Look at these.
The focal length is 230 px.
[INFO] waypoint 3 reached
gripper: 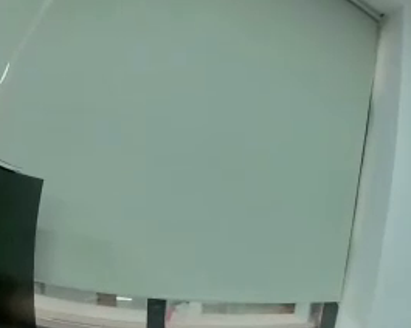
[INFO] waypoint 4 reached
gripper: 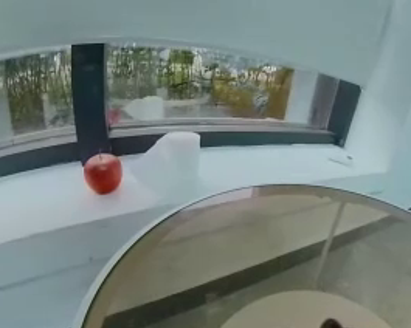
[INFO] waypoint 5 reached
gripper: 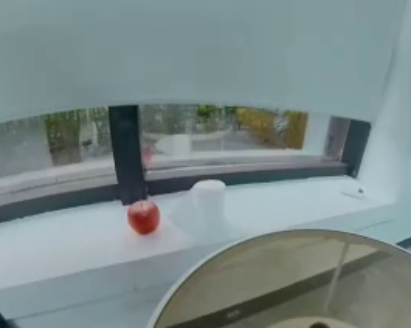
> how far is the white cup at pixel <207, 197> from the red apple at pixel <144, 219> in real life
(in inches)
6.3 in
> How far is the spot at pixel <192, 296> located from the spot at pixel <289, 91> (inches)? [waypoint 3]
39.8 in
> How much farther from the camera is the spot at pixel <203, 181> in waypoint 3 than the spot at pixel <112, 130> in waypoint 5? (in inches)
12.2 in
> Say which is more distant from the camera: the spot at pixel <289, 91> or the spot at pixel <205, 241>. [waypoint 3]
the spot at pixel <289, 91>
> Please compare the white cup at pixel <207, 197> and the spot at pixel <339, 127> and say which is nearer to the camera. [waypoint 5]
the white cup at pixel <207, 197>
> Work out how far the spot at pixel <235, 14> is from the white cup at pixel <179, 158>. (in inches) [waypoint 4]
14.9 in
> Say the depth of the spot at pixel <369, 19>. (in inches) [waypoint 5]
25.5 in
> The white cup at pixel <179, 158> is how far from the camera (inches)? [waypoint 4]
21.6 in
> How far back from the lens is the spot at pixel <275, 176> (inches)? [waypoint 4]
24.7 in
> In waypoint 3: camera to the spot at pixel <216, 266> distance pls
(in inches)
36.6 in
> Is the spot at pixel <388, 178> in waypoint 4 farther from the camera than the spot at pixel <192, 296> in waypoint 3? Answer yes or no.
no
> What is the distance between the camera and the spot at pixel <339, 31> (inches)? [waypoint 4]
26.0 in
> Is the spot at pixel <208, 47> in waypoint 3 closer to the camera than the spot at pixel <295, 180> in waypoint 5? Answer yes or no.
no
